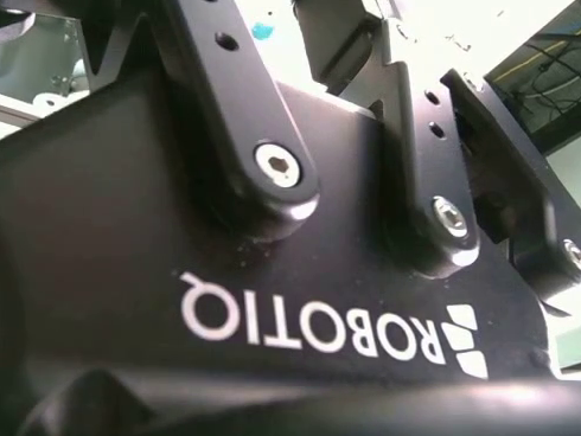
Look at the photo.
between the surface at (564, 207) and the surface at (82, 145) which is further from camera Farther: the surface at (564, 207)
Work out how far the surface at (471, 324) is from the camera's viewpoint. It's roughly 0.090m from the lens.
Are the camera and the surface at (438, 327) separated by more than 0.21m? True or false? false
